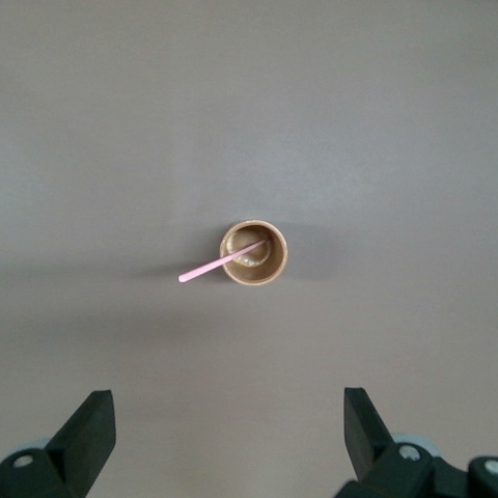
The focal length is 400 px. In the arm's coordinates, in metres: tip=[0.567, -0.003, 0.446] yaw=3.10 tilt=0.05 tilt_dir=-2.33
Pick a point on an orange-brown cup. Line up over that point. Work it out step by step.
Orange-brown cup: at (260, 265)
Spot straight below the gripper: (235, 274)
Gap right in the picture ≈ 0.036 m
Gap up in the picture ≈ 0.006 m
Picture right, in the arm's axes = (cos(yaw), sin(yaw)) = (cos(3.10), sin(3.10)) = (-0.999, 0.042)
Picture up, in the arm's axes = (-sin(yaw), cos(yaw)) = (-0.042, -0.999)
Move = gap right * picture right + gap up * picture up = 0.036 * (-0.999, 0.042) + 0.006 * (-0.042, -0.999) = (-0.036, -0.004) m
New position = tip + move = (0.567, -0.003) + (-0.036, -0.004) = (0.531, -0.007) m
Distance to move = sqrt((-0.036)^2 + (-0.004)^2) = 0.036 m
Lined up already (within 0.02 m)? 0.036 >= 0.02, so no
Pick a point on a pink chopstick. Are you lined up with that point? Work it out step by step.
Pink chopstick: at (189, 275)
Spot straight below the gripper: (235, 274)
Gap right in the picture ≈ -0.058 m
Gap up in the picture ≈ 0.002 m
Picture right, in the arm's axes = (cos(yaw), sin(yaw)) = (cos(3.10), sin(3.10)) = (-0.999, 0.042)
Picture up, in the arm's axes = (-sin(yaw), cos(yaw)) = (-0.042, -0.999)
Move = gap right * picture right + gap up * picture up = -0.058 * (-0.999, 0.042) + 0.002 * (-0.042, -0.999) = (0.058, -0.004) m
New position = tip + move = (0.567, -0.003) + (0.058, -0.004) = (0.625, -0.007) m
Distance to move = sqrt(0.058^2 + (-0.004)^2) = 0.058 m
Lined up (within 0.02 m)? 0.058 >= 0.02, so no
